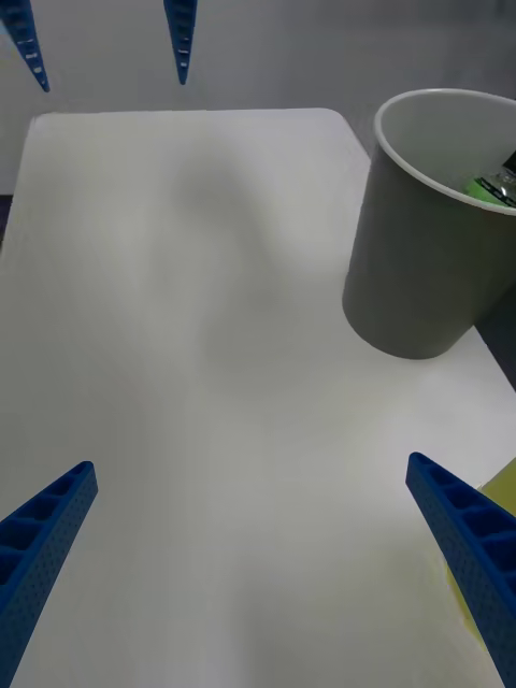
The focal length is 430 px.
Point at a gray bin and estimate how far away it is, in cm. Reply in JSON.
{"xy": [414, 281], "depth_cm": 40.6}
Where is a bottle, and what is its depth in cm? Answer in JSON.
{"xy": [489, 185], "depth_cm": 43.5}
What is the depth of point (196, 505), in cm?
38.8
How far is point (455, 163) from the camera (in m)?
0.48
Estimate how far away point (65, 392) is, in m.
0.44
